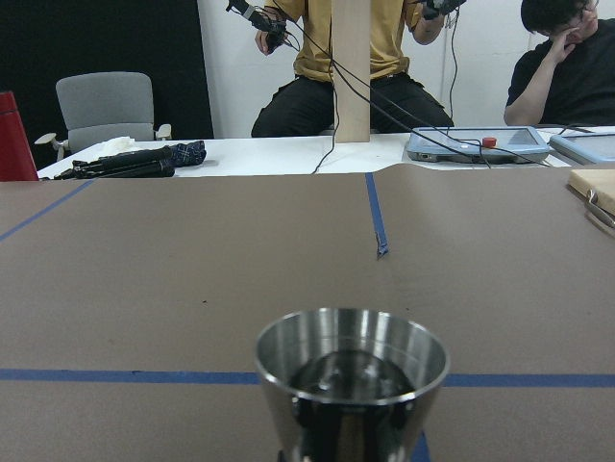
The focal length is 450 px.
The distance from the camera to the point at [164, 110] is 2292 mm.
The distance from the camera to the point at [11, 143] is 683 mm.
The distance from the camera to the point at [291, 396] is 177 mm.
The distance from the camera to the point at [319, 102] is 1432 mm.
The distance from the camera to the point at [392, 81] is 1494 mm.
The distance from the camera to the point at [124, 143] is 1191 mm.
